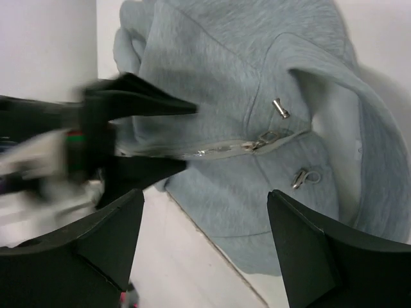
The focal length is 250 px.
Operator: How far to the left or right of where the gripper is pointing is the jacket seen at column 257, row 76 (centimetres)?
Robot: right 5.8 centimeters
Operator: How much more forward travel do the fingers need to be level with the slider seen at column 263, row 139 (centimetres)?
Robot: 12.0 centimeters
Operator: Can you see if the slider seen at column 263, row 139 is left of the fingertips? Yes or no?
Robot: no
